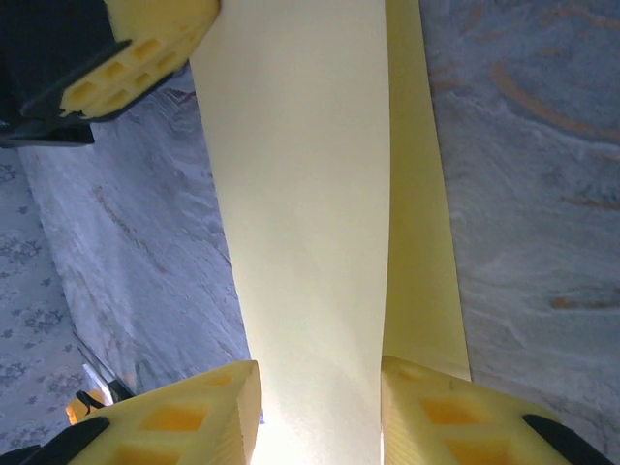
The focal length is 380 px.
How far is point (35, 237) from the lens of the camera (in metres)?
0.561

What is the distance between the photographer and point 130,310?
324mm

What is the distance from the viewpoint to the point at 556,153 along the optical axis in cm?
7.2

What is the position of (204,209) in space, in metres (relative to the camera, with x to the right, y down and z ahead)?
(-0.050, -0.011, 0.177)

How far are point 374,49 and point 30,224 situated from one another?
0.634m

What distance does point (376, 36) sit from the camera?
3.58 inches

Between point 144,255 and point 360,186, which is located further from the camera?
point 144,255

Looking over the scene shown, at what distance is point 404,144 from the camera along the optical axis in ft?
0.308

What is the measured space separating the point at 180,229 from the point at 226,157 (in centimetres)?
7.0

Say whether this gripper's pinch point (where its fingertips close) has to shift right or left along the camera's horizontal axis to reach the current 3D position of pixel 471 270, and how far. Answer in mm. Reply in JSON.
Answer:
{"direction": "right", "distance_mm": 37}

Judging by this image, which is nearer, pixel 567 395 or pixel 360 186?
pixel 567 395

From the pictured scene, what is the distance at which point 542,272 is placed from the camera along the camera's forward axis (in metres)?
0.079

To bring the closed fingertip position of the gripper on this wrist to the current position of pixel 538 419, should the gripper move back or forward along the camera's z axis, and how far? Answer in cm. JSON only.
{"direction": "back", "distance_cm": 3.2}

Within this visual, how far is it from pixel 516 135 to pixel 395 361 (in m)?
0.055

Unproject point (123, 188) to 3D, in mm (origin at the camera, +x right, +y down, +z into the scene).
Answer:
(-125, -30, 251)

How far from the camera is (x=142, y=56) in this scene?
0.122m

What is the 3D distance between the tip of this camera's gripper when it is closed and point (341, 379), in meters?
0.045

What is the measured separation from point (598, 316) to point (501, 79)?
2.00 inches

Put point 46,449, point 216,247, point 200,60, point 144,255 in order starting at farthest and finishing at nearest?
point 144,255, point 216,247, point 200,60, point 46,449

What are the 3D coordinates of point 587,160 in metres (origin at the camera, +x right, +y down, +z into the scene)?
(0.051, -0.013, 0.069)

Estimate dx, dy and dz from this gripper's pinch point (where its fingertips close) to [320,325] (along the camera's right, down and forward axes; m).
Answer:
(0.002, -0.002, 0.041)

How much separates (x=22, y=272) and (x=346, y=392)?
0.610 metres

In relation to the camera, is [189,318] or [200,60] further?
[189,318]

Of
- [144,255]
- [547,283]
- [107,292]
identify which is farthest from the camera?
[107,292]

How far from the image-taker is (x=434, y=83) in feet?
0.278

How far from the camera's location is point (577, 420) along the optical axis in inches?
3.24

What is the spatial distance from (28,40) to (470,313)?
0.454 feet
